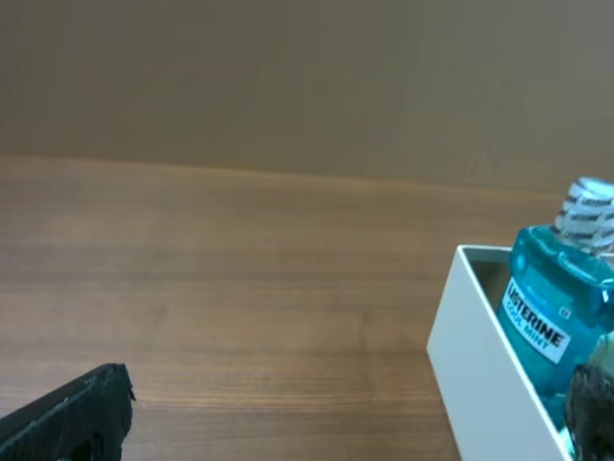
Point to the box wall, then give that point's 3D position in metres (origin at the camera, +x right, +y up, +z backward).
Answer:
[491, 358], at (0.103, -0.071, -0.243)

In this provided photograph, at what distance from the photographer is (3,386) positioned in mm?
314

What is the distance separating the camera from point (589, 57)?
0.541 metres

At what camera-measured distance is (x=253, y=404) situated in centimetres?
31.1

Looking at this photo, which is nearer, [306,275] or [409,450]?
[409,450]

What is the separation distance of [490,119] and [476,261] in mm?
349

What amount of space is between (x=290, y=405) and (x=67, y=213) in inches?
13.36

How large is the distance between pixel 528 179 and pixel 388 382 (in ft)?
1.453

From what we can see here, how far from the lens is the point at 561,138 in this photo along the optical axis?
600 millimetres

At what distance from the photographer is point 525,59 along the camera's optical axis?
544 millimetres

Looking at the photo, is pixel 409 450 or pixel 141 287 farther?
pixel 141 287

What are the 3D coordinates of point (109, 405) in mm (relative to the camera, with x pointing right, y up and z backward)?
(-38, -34, -92)

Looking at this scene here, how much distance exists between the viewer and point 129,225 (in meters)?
0.492

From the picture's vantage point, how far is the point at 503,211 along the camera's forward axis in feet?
1.921

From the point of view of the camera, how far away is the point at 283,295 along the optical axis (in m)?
0.411

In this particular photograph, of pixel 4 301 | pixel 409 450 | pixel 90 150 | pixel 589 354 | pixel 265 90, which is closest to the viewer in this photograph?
pixel 589 354

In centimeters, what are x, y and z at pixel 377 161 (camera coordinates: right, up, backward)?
(9.9, 9.6, -62.1)

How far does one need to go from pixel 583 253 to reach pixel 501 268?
0.077 metres
